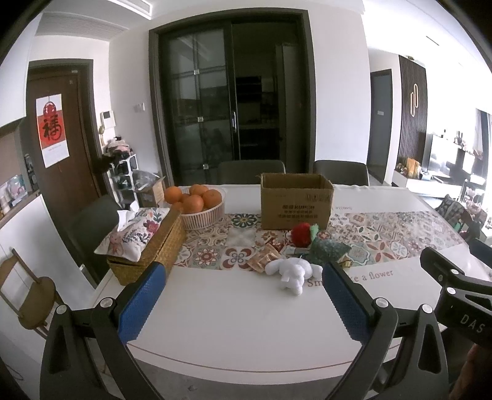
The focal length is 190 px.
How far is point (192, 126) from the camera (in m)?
1.742
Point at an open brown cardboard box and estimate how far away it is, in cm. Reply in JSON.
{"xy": [295, 201], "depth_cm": 57.6}
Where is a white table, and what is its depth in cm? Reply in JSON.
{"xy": [233, 332], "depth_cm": 33.3}
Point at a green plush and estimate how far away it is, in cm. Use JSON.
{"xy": [326, 250], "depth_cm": 44.8}
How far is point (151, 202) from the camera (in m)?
1.871
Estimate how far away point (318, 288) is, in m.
0.415
